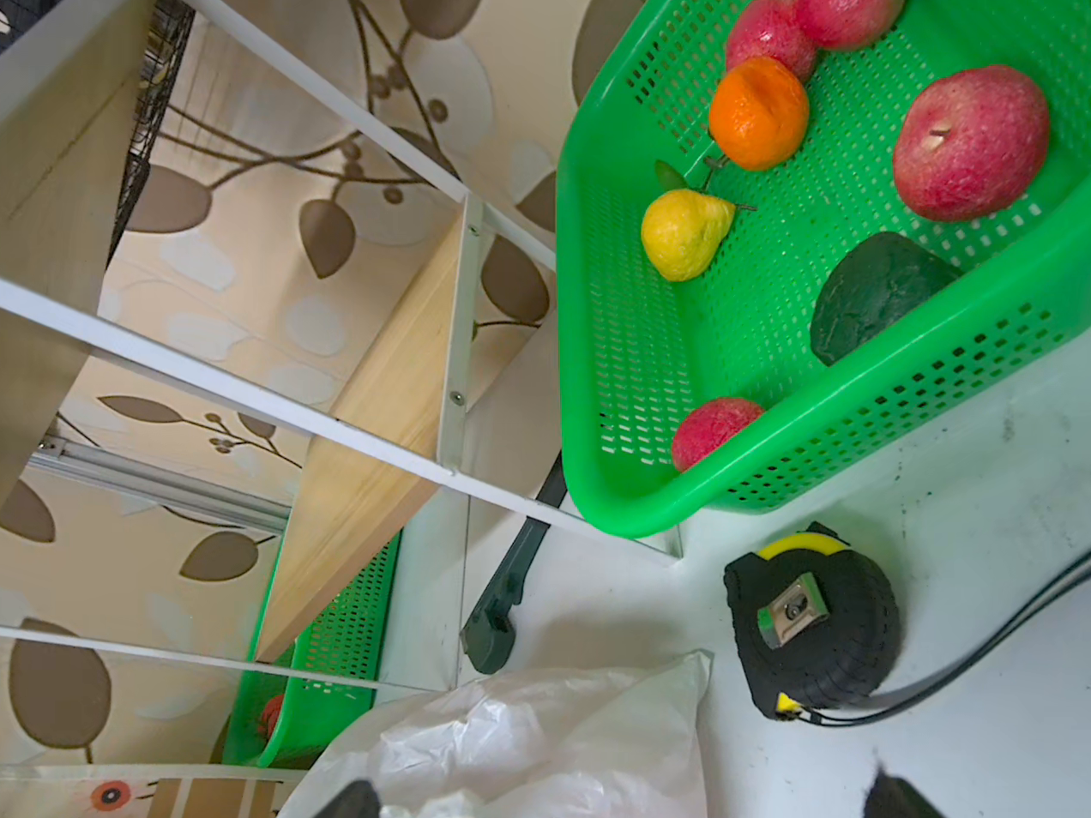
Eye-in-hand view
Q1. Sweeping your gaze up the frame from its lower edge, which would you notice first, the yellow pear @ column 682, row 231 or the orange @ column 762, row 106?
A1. the yellow pear

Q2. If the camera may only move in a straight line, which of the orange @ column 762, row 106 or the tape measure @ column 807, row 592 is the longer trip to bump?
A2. the orange

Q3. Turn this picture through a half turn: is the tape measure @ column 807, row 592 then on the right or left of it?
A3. left

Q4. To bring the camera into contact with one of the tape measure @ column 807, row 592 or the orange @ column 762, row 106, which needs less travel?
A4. the tape measure

